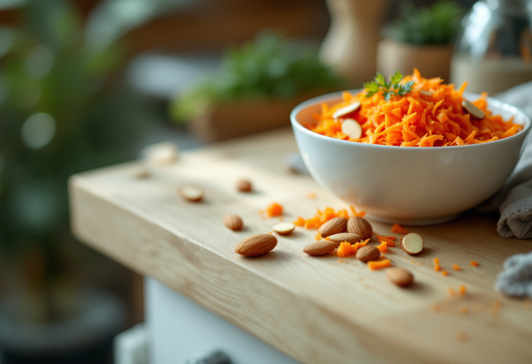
Query: I need the length of the whole almond at (256, 245).
Result: ~1.0 in
Query: how wide would u say the whole almond at (256, 245) is
Result: ~0.5 in
Query: Report the longest visible dimension of the shredded carrot at (417, 118).
Result: ~4.8 in
Query: Compute the real length of the parsley garnish at (388, 86).
Result: ~1.2 in
